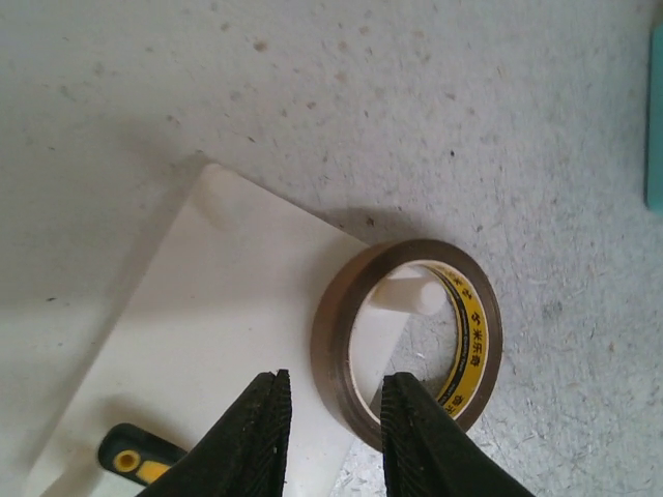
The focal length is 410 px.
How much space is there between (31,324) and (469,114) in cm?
24.9

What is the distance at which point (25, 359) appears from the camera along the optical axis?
0.574ft

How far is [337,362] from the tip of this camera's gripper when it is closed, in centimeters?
7.4

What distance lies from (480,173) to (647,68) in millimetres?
151

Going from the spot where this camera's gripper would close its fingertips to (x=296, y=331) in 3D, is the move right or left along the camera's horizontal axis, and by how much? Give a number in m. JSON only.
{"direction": "left", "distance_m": 0.020}

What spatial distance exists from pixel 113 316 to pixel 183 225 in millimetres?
53

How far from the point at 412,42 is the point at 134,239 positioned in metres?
0.186

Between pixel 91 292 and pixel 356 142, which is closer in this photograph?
pixel 91 292

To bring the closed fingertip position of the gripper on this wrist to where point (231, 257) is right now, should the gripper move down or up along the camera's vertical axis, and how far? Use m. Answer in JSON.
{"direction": "up", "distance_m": 0.032}

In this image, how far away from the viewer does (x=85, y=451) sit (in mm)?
171

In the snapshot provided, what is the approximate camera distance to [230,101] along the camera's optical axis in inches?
8.07

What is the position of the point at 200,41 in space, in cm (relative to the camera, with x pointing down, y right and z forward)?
(-10.8, -7.0, 20.5)

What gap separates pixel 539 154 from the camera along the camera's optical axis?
0.797 ft

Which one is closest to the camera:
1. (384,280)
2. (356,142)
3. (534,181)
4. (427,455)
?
(427,455)

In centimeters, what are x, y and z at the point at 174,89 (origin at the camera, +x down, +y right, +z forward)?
(-8.2, -8.1, 19.9)

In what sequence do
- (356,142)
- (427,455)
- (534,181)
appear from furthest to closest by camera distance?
1. (534,181)
2. (356,142)
3. (427,455)

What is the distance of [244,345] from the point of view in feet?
0.615

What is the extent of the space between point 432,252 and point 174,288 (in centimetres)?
11.9

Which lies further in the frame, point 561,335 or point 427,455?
point 561,335

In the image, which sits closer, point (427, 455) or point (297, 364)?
point (427, 455)

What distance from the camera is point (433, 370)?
21.6 cm

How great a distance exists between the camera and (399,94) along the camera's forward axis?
8.95 inches

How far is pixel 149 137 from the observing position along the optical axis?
0.195m

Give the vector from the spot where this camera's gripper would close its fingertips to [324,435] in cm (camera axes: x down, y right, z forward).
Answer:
(5.4, -0.7, 9.8)

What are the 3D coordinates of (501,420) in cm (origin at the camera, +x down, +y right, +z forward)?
(9.2, 9.1, 22.2)

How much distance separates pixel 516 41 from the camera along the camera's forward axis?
24.8cm

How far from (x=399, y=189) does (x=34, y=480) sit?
8.49 inches
